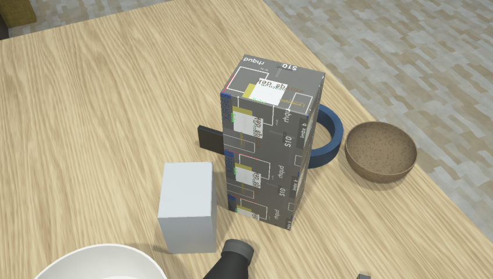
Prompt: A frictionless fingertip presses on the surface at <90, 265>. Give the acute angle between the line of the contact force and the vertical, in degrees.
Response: 82

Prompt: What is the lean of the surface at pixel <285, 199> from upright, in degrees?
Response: 0

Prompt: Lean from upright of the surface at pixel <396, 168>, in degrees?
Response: 52

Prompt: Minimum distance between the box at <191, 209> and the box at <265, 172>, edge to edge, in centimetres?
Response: 1.3

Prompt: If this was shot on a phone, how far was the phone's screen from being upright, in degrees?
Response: 49

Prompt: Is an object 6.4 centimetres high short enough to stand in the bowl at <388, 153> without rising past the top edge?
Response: No

